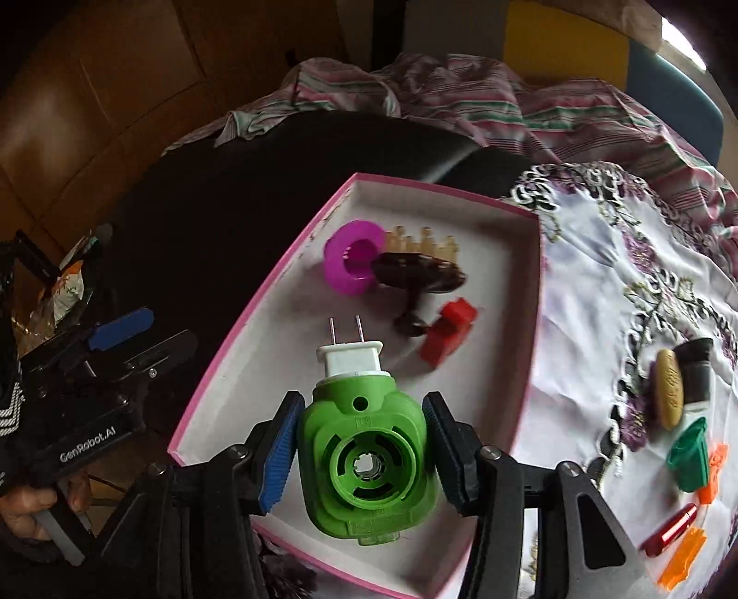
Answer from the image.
What margin of depth does the magenta cup at (x=348, y=263) have over the red block at (x=450, y=330)? Roughly is fine. Write numbers in words.
Five centimetres.
What margin of depth does the surface at (x=428, y=194) have over the pink-rimmed white box at (x=538, y=277)? Roughly is fine. Write numbers in words.
Seven centimetres.
What margin of depth does the surface at (x=329, y=118) have over the surface at (x=195, y=457)? Roughly is fine. Write numbers in words.
Twenty-nine centimetres.
What margin of depth does the dark brown stand at (x=415, y=277) have over the surface at (x=393, y=446)? Roughly is fine. Write numbers in words.
Seven centimetres.
